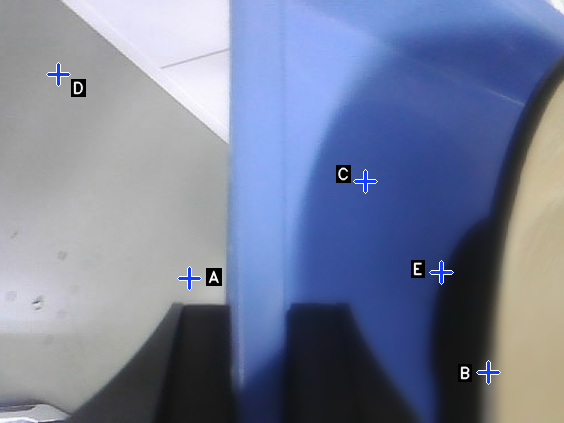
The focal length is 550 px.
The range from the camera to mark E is twenty-one centimetres.
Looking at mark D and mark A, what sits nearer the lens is mark D.
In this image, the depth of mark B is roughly eleven centimetres.
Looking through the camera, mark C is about eighteen centimetres away.
